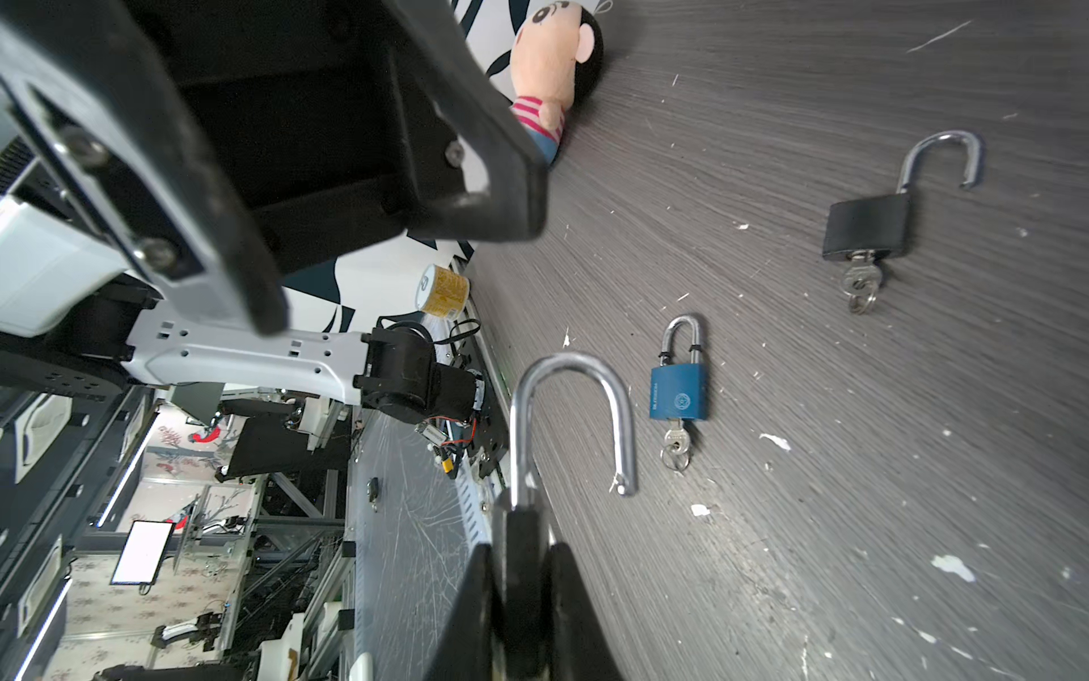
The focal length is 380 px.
Query: A vertical partition drawn in the image halfway between the padlock at (678, 381) and the silver shackle at (954, 135) splits the picture in two. Which part holds the padlock at (678, 381): right or left?
Result: left
Query: If the camera pans steadily, which direction, right or left, makes the silver shackle at (954, 135) drop out of view soonest?
Result: left
